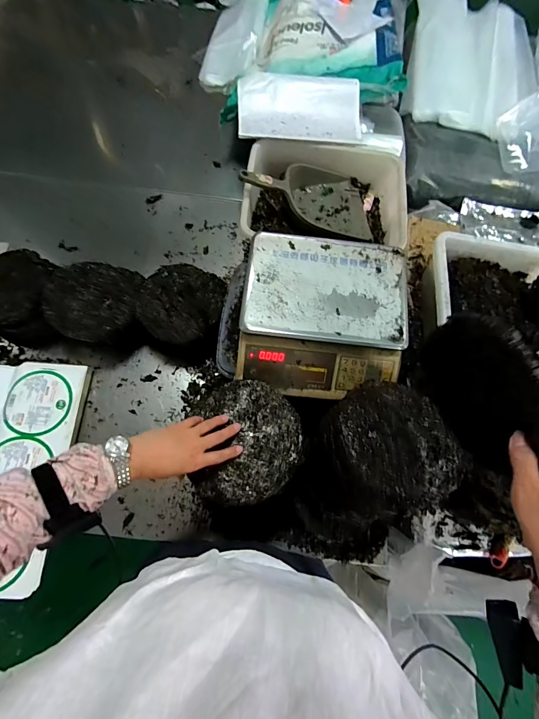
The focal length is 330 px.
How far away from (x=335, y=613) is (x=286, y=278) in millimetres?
545

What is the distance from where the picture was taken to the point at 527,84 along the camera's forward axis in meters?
1.09

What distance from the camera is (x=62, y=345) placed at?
92.9 centimetres

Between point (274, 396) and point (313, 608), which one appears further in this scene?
point (274, 396)

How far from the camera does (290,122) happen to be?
36.23 inches

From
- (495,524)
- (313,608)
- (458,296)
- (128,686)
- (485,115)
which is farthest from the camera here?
(485,115)

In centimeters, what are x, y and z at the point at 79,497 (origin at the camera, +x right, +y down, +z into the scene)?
(-21.7, 15.7, 37.8)

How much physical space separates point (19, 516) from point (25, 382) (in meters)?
0.60

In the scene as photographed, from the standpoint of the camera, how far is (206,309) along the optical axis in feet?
2.71

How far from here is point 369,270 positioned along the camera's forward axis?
2.250ft

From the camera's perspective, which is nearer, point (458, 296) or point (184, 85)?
point (458, 296)

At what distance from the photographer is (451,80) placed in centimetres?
111.0

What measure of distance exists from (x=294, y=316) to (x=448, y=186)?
2.596 feet

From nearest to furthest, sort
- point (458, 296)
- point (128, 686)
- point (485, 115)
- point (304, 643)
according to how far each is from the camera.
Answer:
1. point (128, 686)
2. point (304, 643)
3. point (458, 296)
4. point (485, 115)

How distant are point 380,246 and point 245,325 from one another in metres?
0.34

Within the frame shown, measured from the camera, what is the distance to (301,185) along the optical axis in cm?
90.4

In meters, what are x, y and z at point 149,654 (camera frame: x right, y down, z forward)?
(-0.081, 0.198, 0.223)

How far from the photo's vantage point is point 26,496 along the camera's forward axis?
1.145 ft

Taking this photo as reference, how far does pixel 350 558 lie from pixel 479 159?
48.66 inches

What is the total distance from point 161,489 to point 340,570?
2.476 ft

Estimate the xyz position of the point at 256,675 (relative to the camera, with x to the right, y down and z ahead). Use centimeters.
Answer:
(-0.8, 20.8, 21.8)

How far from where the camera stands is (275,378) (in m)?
0.68

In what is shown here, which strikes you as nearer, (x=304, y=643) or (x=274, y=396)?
(x=304, y=643)
